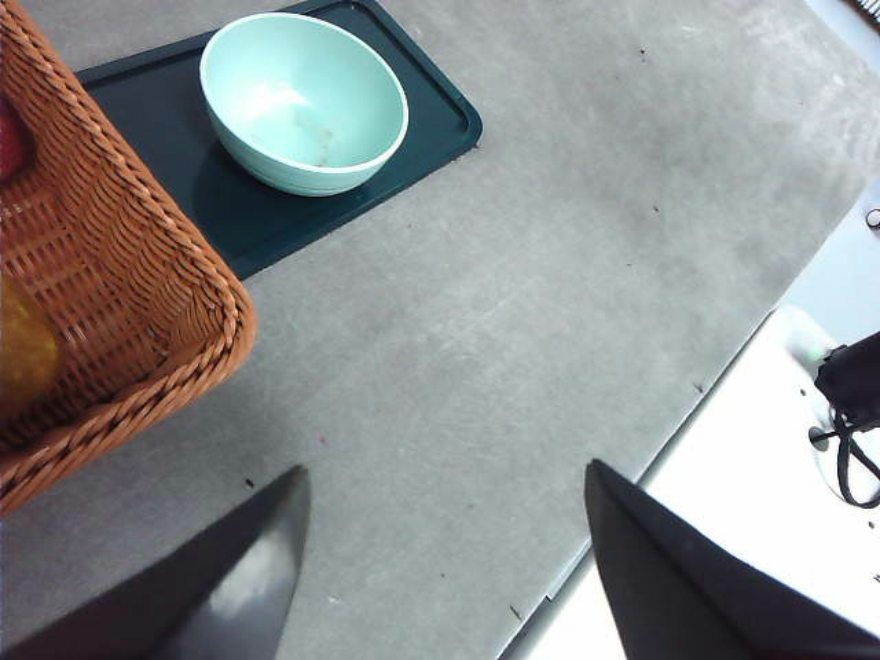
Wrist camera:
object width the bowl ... 12.0 centimeters
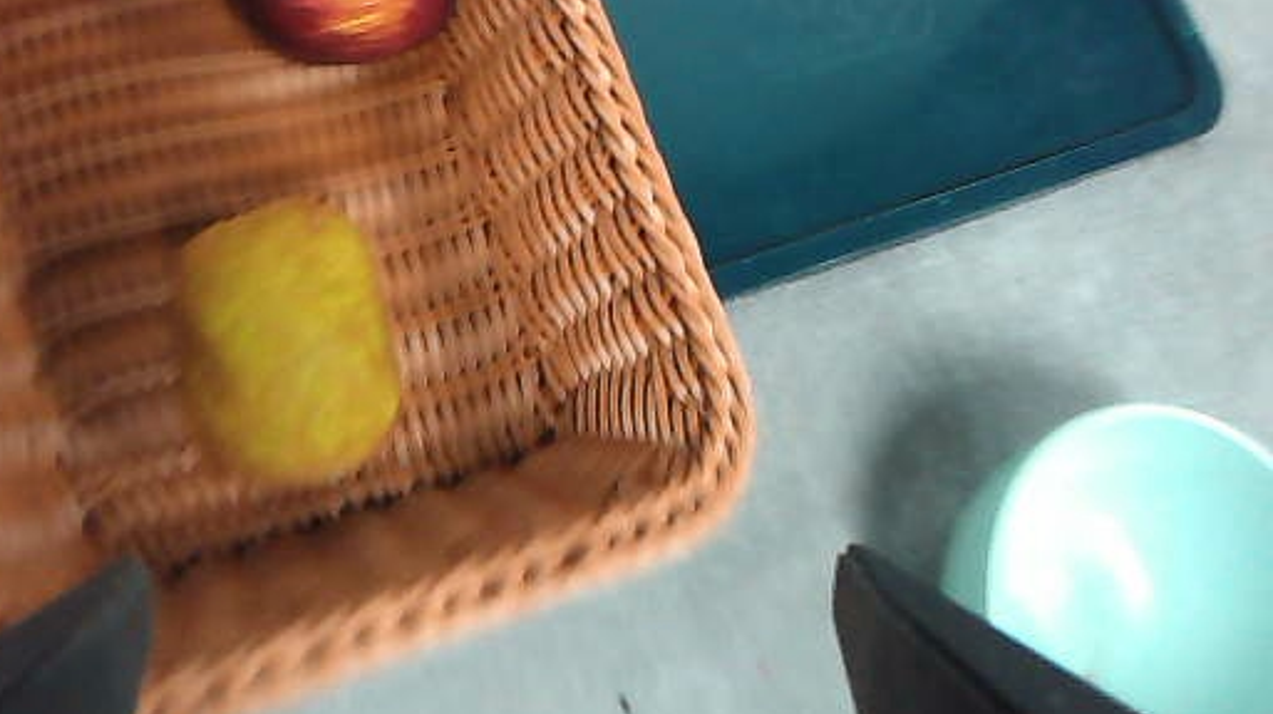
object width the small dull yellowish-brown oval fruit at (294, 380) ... 4.9 centimeters
